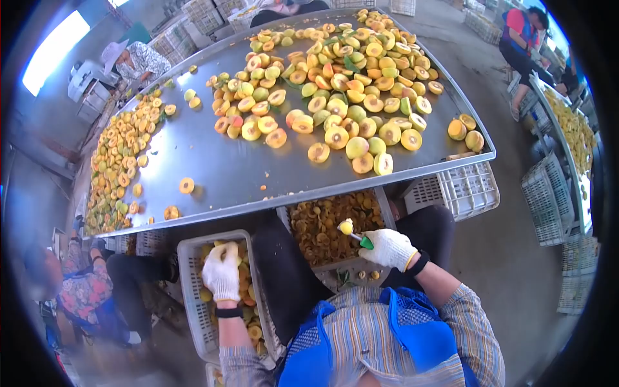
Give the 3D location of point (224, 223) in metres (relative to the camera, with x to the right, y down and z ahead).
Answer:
(-0.393, 0.160, 0.920)

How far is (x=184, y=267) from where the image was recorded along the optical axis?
0.667 meters

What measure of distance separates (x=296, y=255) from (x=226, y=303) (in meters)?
0.210

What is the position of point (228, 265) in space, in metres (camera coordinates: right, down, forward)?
(-0.163, 0.159, 0.387)

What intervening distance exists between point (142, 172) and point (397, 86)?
3.641ft

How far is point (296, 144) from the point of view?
23.61 inches

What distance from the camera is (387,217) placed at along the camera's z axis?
1.951 ft

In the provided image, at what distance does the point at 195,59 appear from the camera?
95.5cm

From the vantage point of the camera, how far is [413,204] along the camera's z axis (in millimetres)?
827

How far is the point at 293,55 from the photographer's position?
688 millimetres

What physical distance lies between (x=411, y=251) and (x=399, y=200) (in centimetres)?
55.4

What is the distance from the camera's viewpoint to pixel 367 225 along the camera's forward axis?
658 millimetres

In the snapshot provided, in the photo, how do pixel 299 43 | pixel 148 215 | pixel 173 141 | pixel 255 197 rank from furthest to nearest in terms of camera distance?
pixel 299 43, pixel 173 141, pixel 148 215, pixel 255 197

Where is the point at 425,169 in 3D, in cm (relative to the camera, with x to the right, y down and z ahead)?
(30.2, -5.5, 42.4)

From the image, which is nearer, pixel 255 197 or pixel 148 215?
pixel 255 197

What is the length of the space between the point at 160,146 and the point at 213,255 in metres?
0.664

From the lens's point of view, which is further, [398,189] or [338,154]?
[398,189]

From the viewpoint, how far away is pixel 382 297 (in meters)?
0.355

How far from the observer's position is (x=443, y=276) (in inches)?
11.71

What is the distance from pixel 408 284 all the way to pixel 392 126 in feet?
1.436

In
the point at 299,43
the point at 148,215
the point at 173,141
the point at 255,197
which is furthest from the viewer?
the point at 299,43

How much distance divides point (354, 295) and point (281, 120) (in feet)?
1.838
